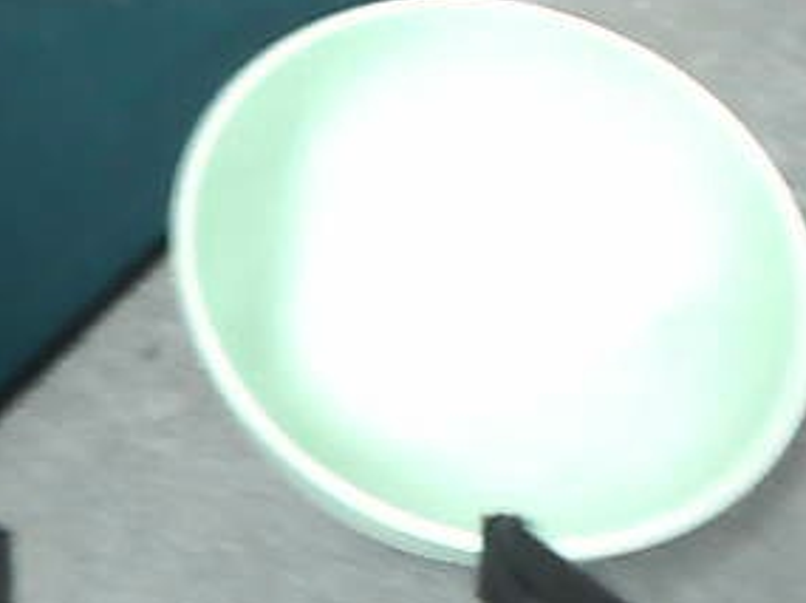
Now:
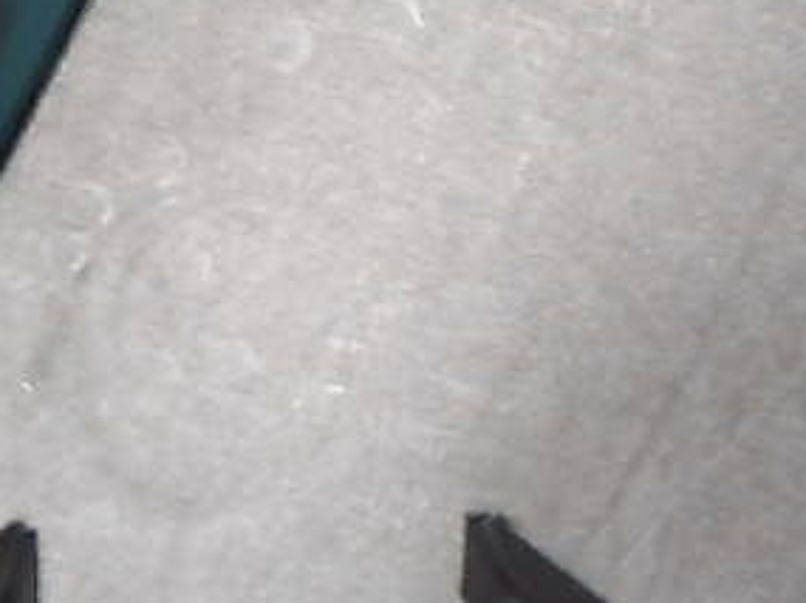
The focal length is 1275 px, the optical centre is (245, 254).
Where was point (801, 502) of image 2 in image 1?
out of view
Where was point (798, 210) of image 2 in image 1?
out of view
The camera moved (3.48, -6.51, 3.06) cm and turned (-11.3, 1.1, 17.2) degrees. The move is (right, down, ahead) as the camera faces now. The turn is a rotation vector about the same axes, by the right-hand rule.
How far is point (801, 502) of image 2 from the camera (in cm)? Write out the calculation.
Match in image 1: out of view, so can't triangulate
Depth ≈ 26.8 cm
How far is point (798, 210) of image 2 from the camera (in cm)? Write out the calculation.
Match in image 1: out of view, so can't triangulate
Depth ≈ 29.0 cm
